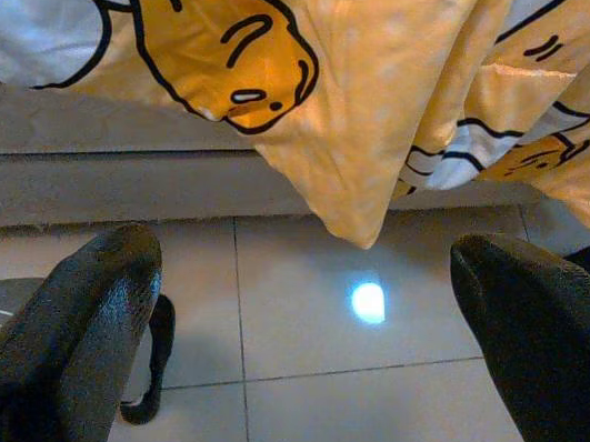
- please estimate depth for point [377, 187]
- 33.1 cm
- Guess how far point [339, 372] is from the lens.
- 70.4 cm
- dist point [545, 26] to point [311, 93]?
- 17.4 cm
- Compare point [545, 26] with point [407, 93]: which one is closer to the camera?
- point [407, 93]
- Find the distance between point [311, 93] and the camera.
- 31.4 cm
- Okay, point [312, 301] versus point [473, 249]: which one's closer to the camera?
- point [473, 249]
